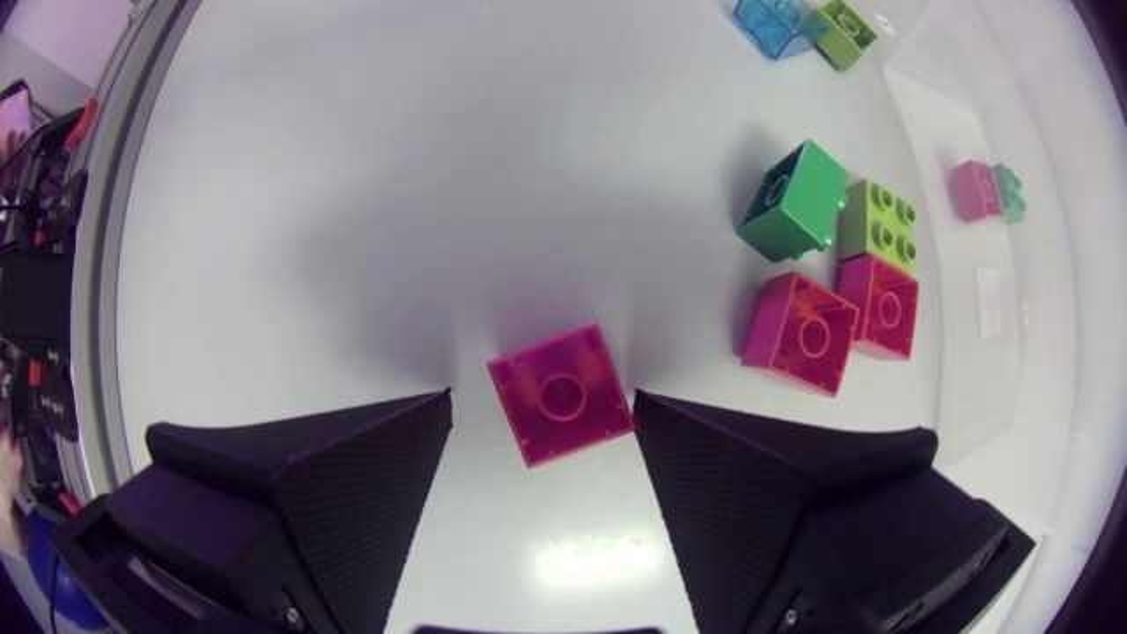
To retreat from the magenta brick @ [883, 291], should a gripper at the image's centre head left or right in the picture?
left

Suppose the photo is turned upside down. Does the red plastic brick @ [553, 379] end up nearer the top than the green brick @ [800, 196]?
yes

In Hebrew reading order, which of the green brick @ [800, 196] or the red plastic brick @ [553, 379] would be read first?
the green brick

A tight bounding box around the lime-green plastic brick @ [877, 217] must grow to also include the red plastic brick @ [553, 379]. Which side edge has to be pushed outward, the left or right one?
left

